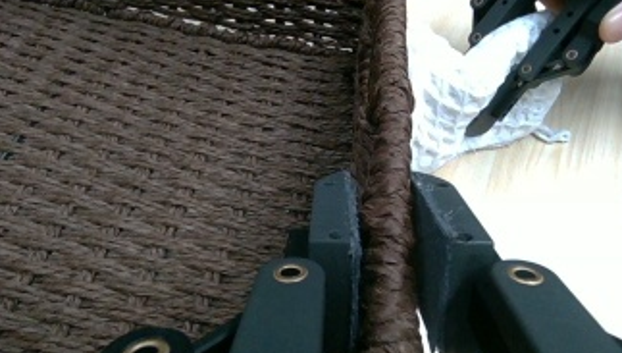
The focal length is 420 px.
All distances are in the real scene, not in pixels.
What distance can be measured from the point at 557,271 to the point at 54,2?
370mm

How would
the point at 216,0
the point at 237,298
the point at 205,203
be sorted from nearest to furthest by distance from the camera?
the point at 237,298, the point at 205,203, the point at 216,0

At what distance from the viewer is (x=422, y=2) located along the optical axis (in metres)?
0.363

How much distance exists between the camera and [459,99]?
21.3 centimetres

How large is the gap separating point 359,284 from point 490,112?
0.599 feet

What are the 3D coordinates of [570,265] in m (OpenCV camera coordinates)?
(0.139, 0.048, 0.212)

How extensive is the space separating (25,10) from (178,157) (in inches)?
7.00

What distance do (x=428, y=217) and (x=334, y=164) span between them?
151mm

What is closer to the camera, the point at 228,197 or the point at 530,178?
the point at 228,197

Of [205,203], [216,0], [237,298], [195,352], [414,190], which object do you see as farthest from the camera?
[216,0]

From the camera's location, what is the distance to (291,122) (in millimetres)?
252

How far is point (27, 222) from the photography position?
0.209 metres

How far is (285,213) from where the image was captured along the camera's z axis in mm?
214

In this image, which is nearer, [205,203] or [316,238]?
[316,238]

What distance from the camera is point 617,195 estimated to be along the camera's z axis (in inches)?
9.48

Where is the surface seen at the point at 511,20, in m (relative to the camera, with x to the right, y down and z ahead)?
(0.112, -0.087, 0.224)

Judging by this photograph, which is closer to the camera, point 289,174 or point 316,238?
point 316,238

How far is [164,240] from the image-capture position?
204mm

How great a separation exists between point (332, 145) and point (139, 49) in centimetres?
14.9

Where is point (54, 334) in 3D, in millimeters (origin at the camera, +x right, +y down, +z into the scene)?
(-104, 64, 177)

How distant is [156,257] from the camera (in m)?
0.199

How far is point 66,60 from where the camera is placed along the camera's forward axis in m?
0.278

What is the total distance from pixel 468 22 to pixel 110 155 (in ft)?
0.960
